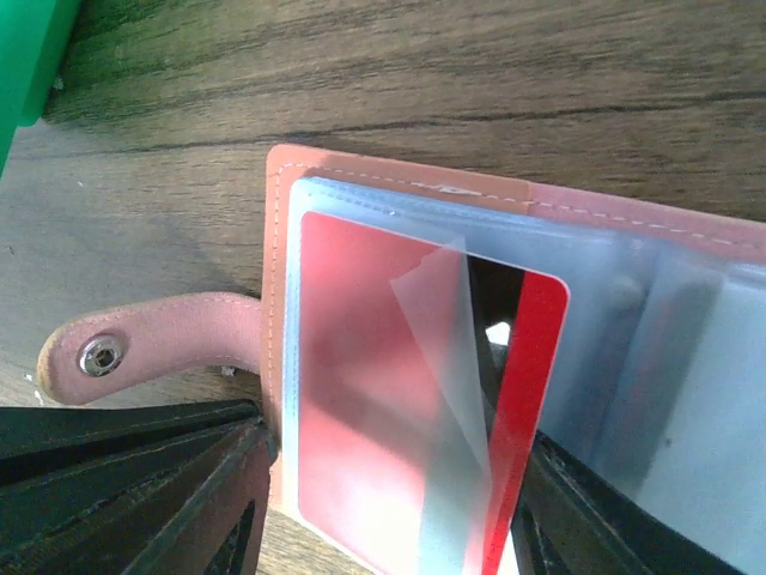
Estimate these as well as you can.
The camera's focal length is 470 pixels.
need to line the fingers up with the small metal snap stud, which way, left or right?
left
Tell me the distance between the camera and the small metal snap stud. A rough figure will do.
0.10 m
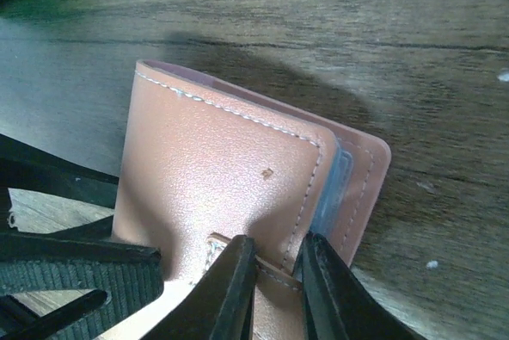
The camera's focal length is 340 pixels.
need to line the fingers up with the card holder at (224, 161), which way, left or right?
left
Tell me the distance between the camera and the card holder at (224, 161). A rough figure will do.
0.09 m
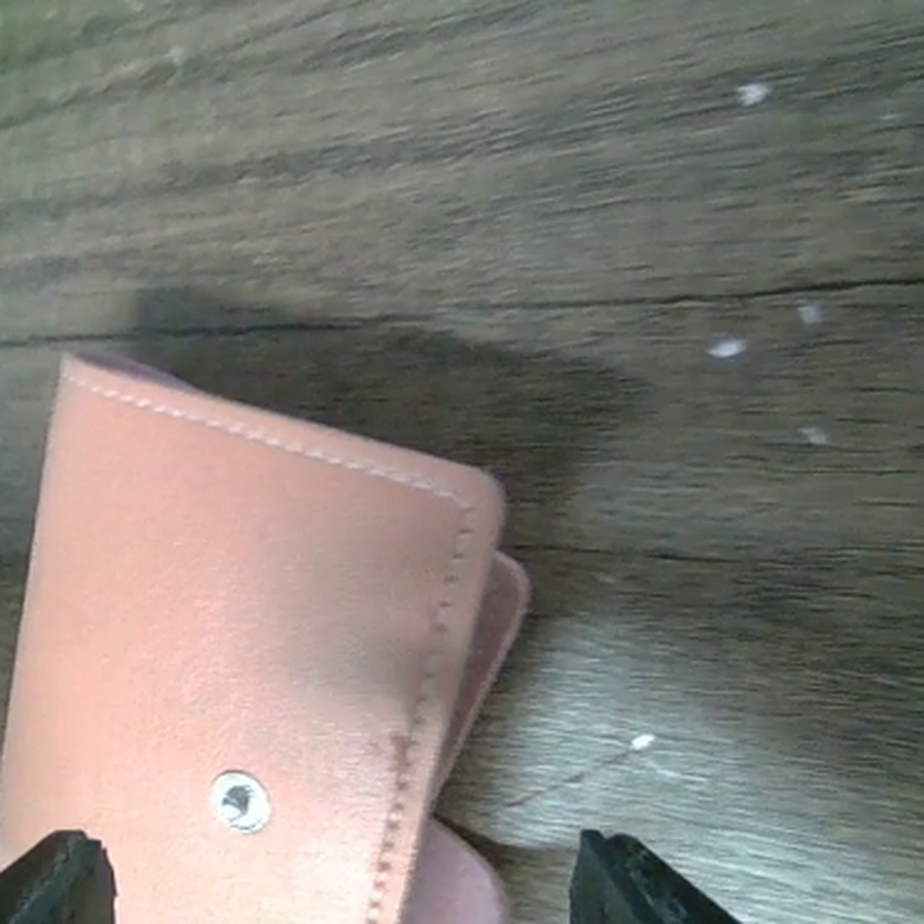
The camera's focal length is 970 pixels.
need to line the fingers up with the small metal snap stud at (241, 803), which way, left or right?
left
Tell me the distance between the camera and the card holder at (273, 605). A rough figure will do.
0.12 m
